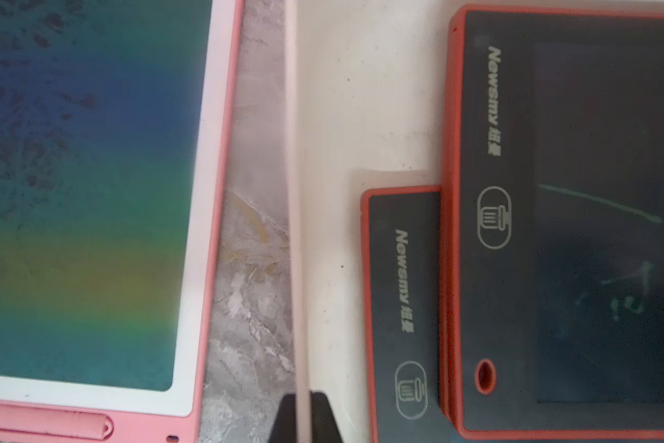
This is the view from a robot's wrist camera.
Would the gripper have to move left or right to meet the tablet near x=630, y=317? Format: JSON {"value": "right"}
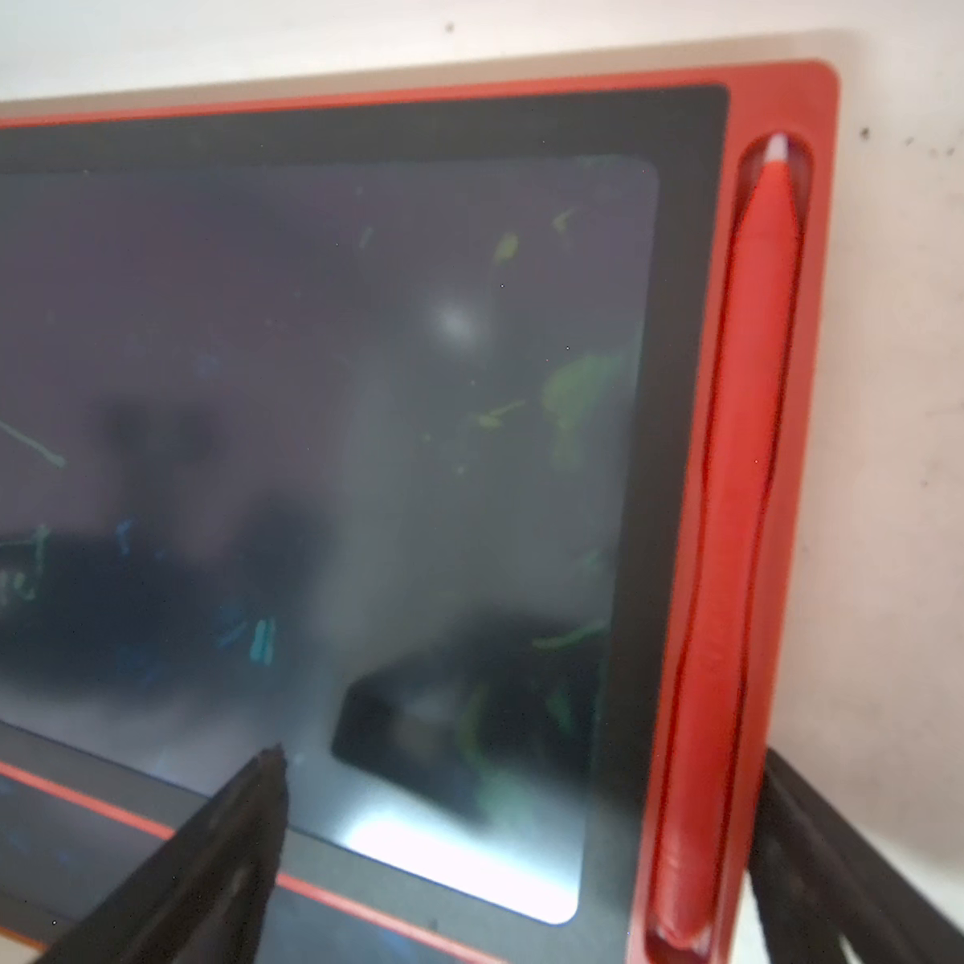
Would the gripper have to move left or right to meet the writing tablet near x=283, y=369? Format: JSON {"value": "left"}
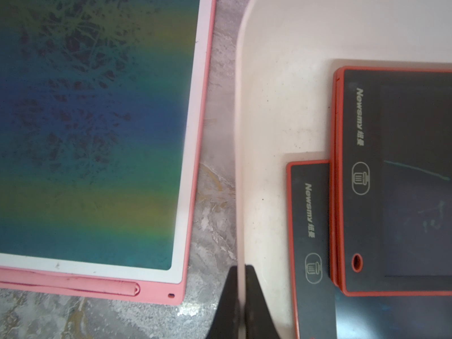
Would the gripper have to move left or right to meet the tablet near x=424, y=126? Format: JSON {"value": "right"}
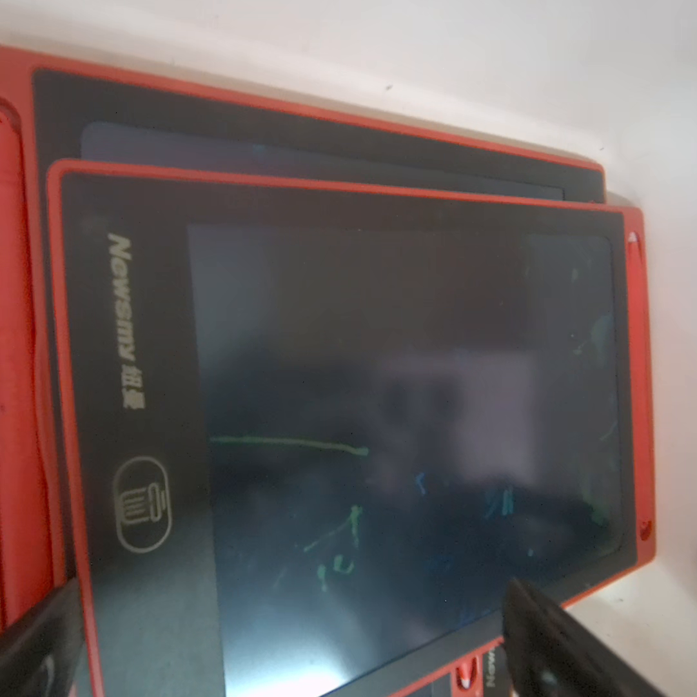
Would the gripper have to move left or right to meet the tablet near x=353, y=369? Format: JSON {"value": "right"}
